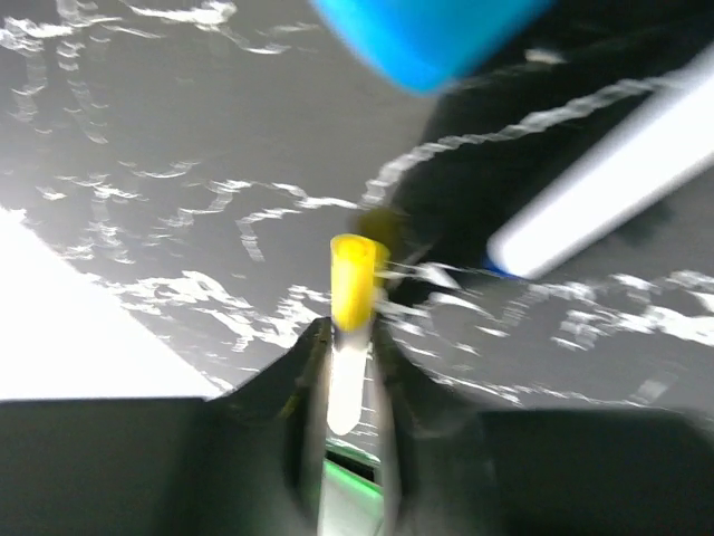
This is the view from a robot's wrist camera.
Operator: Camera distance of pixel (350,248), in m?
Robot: Estimated at 0.116 meters.
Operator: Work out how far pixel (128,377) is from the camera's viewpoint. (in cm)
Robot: 38.5 centimeters, roughly.
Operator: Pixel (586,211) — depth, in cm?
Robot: Close to 7.1 centimeters.
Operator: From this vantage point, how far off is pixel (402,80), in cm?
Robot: Roughly 6.1 centimeters.
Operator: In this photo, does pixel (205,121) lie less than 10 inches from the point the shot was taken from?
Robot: Yes.
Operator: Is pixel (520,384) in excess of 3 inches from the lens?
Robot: Yes.
